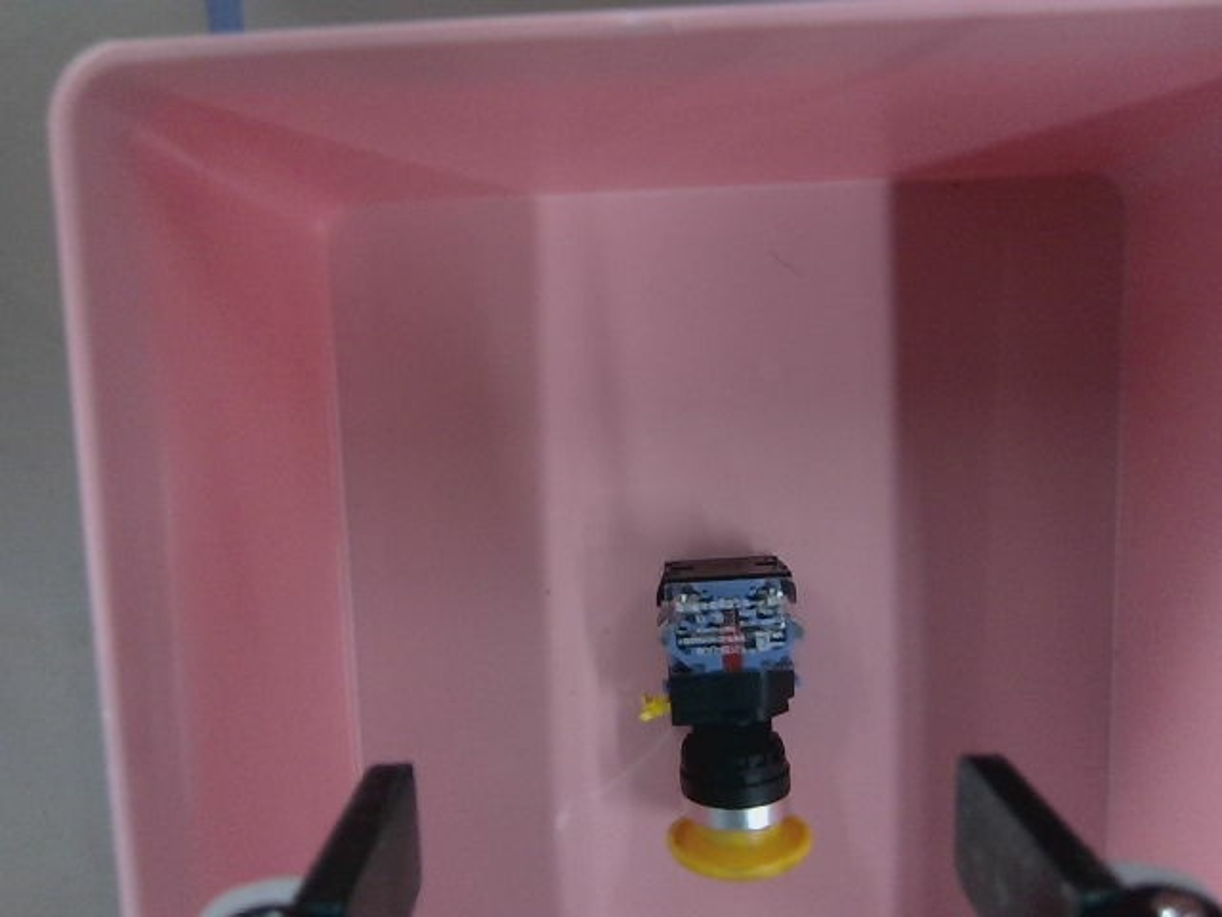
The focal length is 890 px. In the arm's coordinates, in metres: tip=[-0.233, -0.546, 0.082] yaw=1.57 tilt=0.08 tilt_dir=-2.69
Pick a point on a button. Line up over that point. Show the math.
Button: pixel (734, 717)
Going straight down, the gripper lands at: (673, 692)
Offset right in the picture ≈ 0.015 m
Offset up in the picture ≈ -0.006 m
Picture right, in the arm's axes = (cos(yaw), sin(yaw)) = (cos(1.57), sin(1.57)) = (0.001, 1.000)
Picture up, in the arm's axes = (-sin(yaw), cos(yaw)) = (-1.000, 0.001)
Move = offset right × picture right + offset up × picture up = 0.015 × (0.001, 1.000) + (-0.006) × (-1.000, 0.001) = (0.006, 0.015) m
Target = tip + move = (-0.233, -0.546) + (0.006, 0.015) = (-0.227, -0.531) m
Length of the move = √(0.006² + 0.015²) = 0.016 m
Lined up before the move (within 0.02 m)? 0.016 < 0.02, so yes
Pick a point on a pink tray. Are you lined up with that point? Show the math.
Pink tray: pixel (96, 476)
Going straight down, the gripper lands at: (673, 692)
Offset right in the picture ≈ -0.104 m
Offset up in the picture ≈ 0.057 m
Picture right, in the arm's axes = (cos(yaw), sin(yaw)) = (cos(1.57), sin(1.57)) = (0.001, 1.000)
Picture up, in the arm's axes = (-sin(yaw), cos(yaw)) = (-1.000, 0.001)
Move = offset right × picture right + offset up × picture up = -0.104 × (0.001, 1.000) + 0.057 × (-1.000, 0.001) = (-0.057, -0.104) m
Target = tip + move = (-0.233, -0.546) + (-0.057, -0.104) = (-0.290, -0.650) m
Length of the move = √((-0.057)² + (-0.104)²) = 0.119 m
Lined up (within 0.02 m)? 0.119 ≥ 0.02, so no
